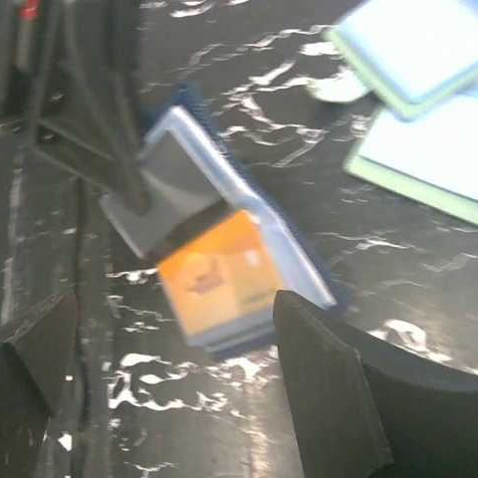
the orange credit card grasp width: 5.2 cm
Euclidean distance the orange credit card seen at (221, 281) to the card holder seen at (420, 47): 20.3 cm
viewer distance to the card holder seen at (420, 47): 28.0 cm
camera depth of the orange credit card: 25.3 cm
